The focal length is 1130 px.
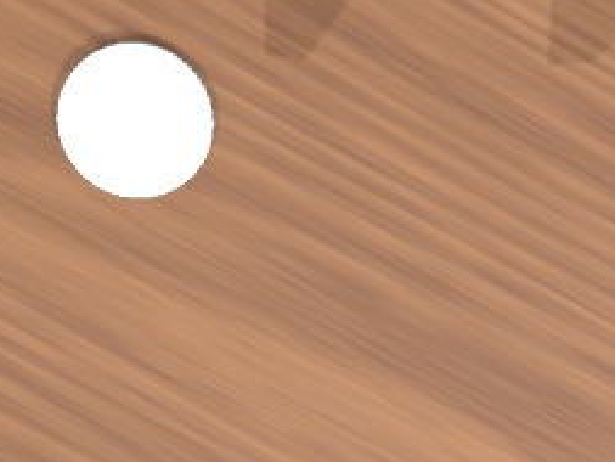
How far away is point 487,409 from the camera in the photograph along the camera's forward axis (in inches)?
7.71

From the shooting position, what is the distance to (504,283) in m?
0.189

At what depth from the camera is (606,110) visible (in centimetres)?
18.1

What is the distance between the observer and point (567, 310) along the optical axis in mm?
190

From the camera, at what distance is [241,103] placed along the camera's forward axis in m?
0.183

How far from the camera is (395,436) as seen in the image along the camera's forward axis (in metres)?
0.198

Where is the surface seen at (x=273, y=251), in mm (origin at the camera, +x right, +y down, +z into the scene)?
(-6, 3, 189)

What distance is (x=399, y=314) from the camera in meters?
0.192

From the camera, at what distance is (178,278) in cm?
19.1
